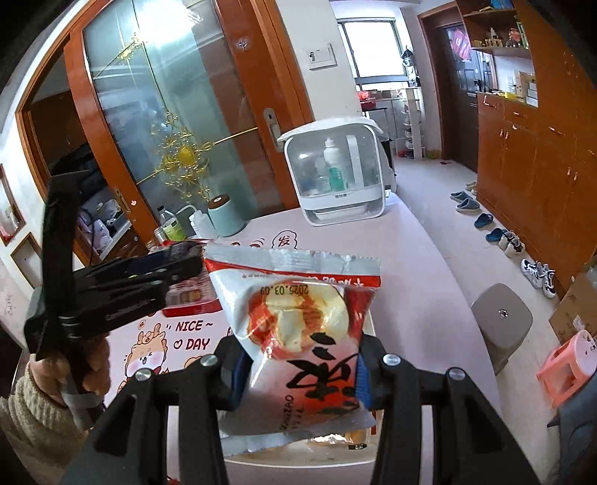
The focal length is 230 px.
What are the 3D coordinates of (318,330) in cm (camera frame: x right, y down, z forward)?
(0.7, 2.8, 8.5)

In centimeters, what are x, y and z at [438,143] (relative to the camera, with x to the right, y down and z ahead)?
(192.4, -156.0, 242.8)

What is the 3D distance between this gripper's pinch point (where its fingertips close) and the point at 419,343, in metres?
0.321

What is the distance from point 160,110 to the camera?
1.939 ft

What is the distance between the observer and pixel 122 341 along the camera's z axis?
53.5 cm

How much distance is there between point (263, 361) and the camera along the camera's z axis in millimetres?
79

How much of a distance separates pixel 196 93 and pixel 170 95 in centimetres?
10.8

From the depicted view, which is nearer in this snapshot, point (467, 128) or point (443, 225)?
point (443, 225)

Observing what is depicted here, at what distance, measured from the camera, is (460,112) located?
186.8 centimetres

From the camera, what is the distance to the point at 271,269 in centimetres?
10.0

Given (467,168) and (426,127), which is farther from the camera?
(426,127)

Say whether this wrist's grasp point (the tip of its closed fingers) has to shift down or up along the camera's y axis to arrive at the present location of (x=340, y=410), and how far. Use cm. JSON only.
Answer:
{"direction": "down", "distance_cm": 2.4}

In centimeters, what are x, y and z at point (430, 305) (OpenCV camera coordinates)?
(25.8, 9.5, 38.8)

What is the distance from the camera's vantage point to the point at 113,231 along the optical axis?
139.3cm

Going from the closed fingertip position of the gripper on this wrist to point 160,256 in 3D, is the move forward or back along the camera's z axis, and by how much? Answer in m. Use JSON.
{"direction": "forward", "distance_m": 0.077}

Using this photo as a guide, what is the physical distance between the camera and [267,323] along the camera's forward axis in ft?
0.281

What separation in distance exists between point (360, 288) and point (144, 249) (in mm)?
2104

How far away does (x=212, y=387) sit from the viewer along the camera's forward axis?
0.068m

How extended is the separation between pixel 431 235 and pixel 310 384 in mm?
1773

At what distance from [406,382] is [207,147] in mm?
862

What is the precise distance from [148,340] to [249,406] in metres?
0.630

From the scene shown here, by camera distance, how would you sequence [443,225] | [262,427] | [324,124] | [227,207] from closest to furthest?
[262,427] → [324,124] → [227,207] → [443,225]

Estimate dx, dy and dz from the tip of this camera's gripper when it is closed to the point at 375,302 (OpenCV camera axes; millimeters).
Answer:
(153, 55, 308)

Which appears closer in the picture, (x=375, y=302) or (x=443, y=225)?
(x=375, y=302)

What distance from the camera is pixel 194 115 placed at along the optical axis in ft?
2.065

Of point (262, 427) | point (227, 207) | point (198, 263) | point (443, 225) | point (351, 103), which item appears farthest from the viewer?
point (443, 225)

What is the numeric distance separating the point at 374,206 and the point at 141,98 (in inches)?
36.52
